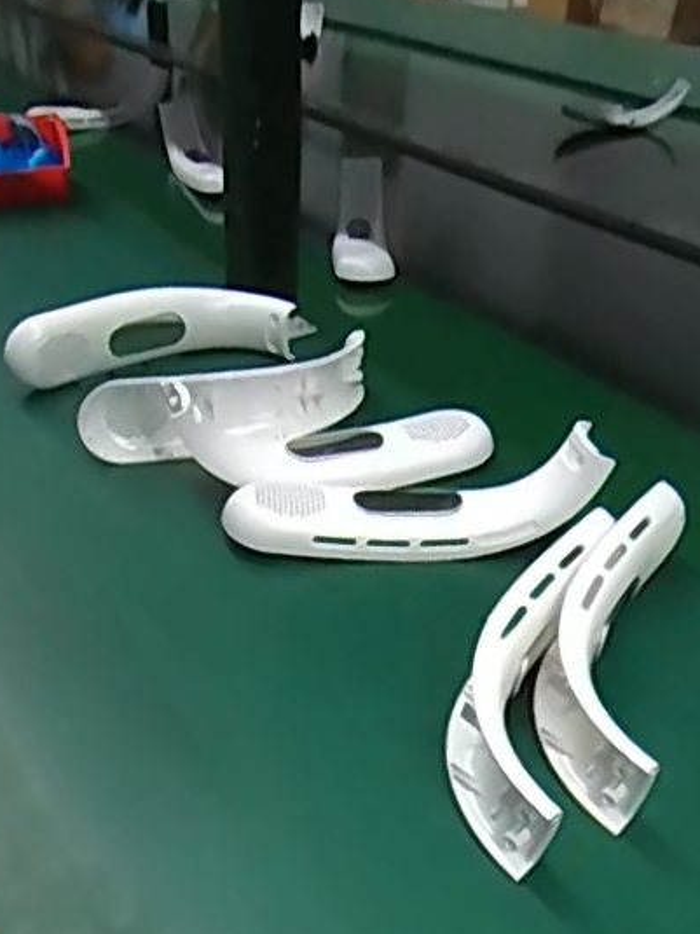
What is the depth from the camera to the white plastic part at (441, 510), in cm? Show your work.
Edge pixels: (229, 537), (615, 464)
True size parallel to the image plane ≈ 21.0 cm
Size in pixels = √((615 - 229)² + (537 - 464)²) = 393 px
Focal length ≈ 1030 px
Depth = focal length × true size / size in pixels = 1030 × 21.0 / 393 = 55.0 cm
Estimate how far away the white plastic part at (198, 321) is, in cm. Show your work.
Edge pixels: (3, 358), (304, 319)
True size parallel to the image plane ≈ 21.6 cm
Size in pixels = √((304 - 3)² + (358 - 319)²) = 304 px
Depth = focal length × true size / size in pixels = 1030 × 21.6 / 304 = 73.2 cm
